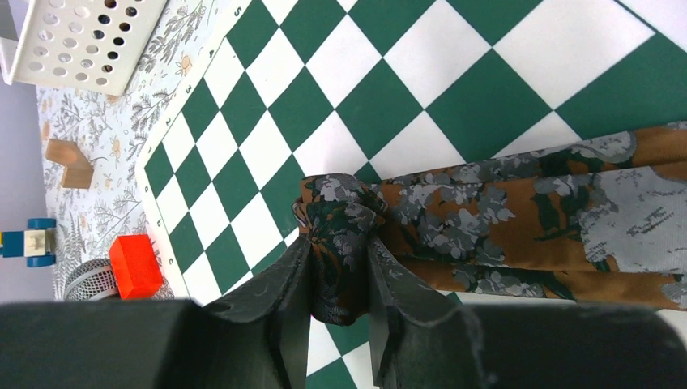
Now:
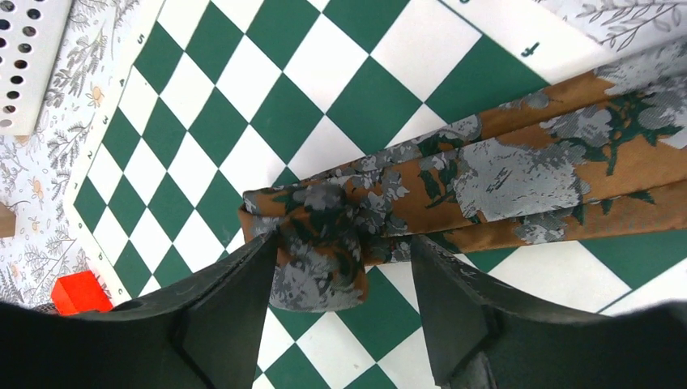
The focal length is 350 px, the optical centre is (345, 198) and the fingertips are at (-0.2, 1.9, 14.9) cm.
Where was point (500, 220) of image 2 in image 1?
[640, 273]
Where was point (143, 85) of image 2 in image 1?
[231, 58]
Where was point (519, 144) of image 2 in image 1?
out of view
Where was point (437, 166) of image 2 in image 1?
[559, 191]
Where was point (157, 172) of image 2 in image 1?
[228, 148]
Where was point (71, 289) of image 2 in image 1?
[128, 250]
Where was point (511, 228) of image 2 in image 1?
[659, 283]
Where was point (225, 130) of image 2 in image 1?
[307, 114]
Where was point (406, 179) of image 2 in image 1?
[513, 201]
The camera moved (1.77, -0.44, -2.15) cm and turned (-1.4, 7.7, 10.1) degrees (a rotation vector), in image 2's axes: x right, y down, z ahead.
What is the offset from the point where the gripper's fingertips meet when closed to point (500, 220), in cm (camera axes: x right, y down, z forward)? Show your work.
In image 1: (640, 273)
Lens distortion: small
With the camera's turn undone = (640, 273) rotated by (1.4, -7.7, -10.1) degrees = (573, 214)
Parallax in x = 573 − 500 = 73 px
Pixels from centre = 573 − 345 = 228 px
Depth = (focal length × move right − pixels from centre × move ahead) / parallax = (350 × 1.77 − 228 × (-2.15)) / 73 = (619.5 − (-490.2)) / 73 = 1109.7 / 73 = 15.2 cm
Right of the camera = (x − centre x) × depth / focal length = (500 − 345) × 15.2 / 350 = 6.7 cm
Down from the camera = (y − centre y) × depth / focal length = (220 − 198) × 15.2 / 350 = 1.0 cm
Offset = (right, down, depth) − fingertips = (6.7, 1.0, 15.2) − (-0.2, 1.9, 14.9) = (6.9, -0.9, 0.3) cm
Between the fingers? no
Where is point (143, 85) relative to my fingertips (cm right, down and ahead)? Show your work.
In image 1: (231, 58)
Lens distortion: small
With the camera's turn undone = (231, 58) rotated by (1.4, -7.7, -10.1) degrees = (149, 67)
Parallax in y = 67 − 85 = -18 px
Pixels from centre = 67 − 198 = -131 px
Depth = (focal length × move down − pixels from centre × move ahead) / parallax = (350 × (-0.44) − (-131) × (-2.15)) / (-18) = (-154 − 281.65) / (-18) = -435.65 / (-18) = 24.2 cm
Right of the camera ≈ -14.1 cm
Down from the camera ≈ -7.9 cm
Offset = (right, down, depth) − fingertips = (-14.1, -7.9, 24.2) − (-0.2, 1.9, 14.9) = (-13.9, -9.8, 9.3) cm
Between the fingers? no
